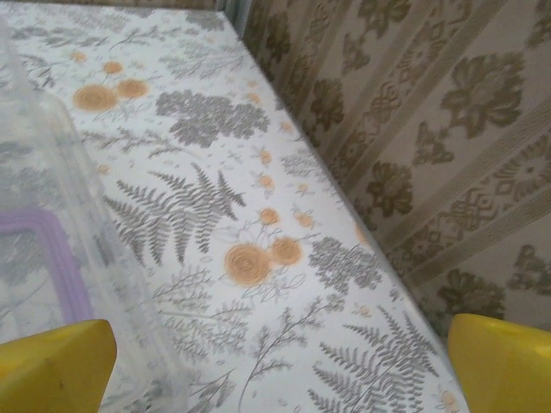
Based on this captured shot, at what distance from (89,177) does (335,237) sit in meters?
0.240

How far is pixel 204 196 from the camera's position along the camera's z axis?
32.6 cm

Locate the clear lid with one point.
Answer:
(52, 215)

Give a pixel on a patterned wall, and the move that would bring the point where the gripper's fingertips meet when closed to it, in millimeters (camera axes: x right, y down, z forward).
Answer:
[430,129], offset (145, -109, 227)

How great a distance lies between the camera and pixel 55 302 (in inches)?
9.41

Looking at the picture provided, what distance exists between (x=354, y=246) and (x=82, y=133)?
29.2 cm

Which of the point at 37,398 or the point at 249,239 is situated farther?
the point at 249,239

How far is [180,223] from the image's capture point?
303 millimetres

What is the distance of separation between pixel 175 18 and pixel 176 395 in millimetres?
470

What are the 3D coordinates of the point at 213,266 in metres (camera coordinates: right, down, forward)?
(-0.056, 0.052, 0.290)

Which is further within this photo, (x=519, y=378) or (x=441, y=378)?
(x=441, y=378)

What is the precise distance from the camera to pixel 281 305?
0.951ft

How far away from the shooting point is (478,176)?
0.959 ft

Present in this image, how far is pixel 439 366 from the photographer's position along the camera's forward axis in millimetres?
304

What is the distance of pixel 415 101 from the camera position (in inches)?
12.88

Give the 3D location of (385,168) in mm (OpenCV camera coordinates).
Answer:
(121, -43, 380)

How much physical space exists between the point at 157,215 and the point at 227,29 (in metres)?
0.337

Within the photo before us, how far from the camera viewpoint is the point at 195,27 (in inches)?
18.71

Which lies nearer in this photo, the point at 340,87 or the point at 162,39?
the point at 340,87
